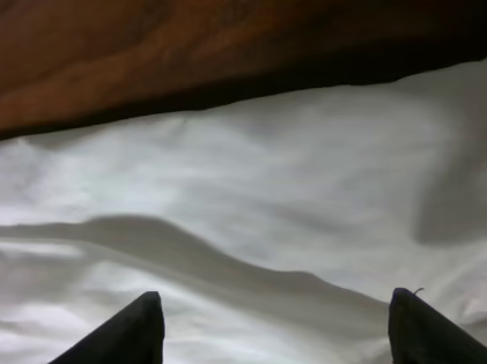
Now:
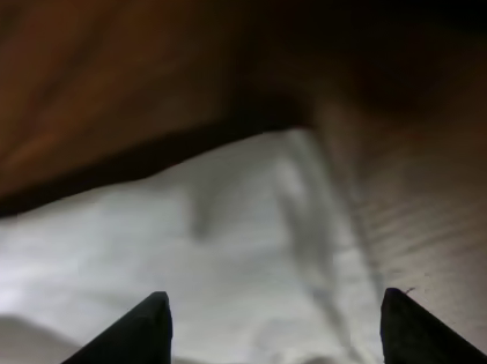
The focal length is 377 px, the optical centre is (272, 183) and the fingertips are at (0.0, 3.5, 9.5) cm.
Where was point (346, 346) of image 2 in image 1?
out of view
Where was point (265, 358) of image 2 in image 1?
[455, 303]
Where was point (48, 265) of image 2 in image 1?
[223, 168]
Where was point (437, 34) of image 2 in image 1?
out of view
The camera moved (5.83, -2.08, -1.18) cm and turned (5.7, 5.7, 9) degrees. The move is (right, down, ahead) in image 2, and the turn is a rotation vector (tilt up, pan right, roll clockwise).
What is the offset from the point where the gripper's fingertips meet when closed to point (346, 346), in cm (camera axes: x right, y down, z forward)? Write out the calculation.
In image 1: out of view, so can't triangulate
Estimated depth ≈ 14.4 cm
Right of the camera = (x − centre x) × depth / focal length = (346 − 272) × 14.4 / 377 = 2.8 cm
Down from the camera = (y − centre y) × depth / focal length = (346 − 183) × 14.4 / 377 = 6.2 cm
Offset = (right, down, depth) − fingertips = (2.8, 6.2, 14.4) − (0.0, 3.5, 9.5) = (2.8, 2.7, 4.9) cm
Would closing now pinch that exact spot? no
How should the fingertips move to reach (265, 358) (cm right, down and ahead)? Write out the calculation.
In image 1: (455, 303)
Lens distortion: small
Corrected for the turn = (455, 303) rotated by (-5.7, -5.7, -9) degrees = (435, 312)
Shift in x = 435 − 265 = 170 px
Pixels from centre = 435 − 272 = 163 px
Depth = (focal length × move right − pixels from centre × move ahead) / shift = (377 × 5.83 − 163 × (-1.18)) / 170 = (2197.91 − (-192.34)) / 170 = 2390.25 / 170 = 14.1 cm
Right of the camera = (x − centre x) × depth / focal length = (265 − 272) × 14.1 / 377 = -0.3 cm
Down from the camera = (y − centre y) × depth / focal length = (358 − 183) × 14.1 / 377 = 6.5 cm
Offset = (right, down, depth) − fingertips = (-0.3, 6.5, 14.1) − (0.0, 3.5, 9.5) = (-0.3, 3.0, 4.6) cm
Would closing now pinch that exact spot? no
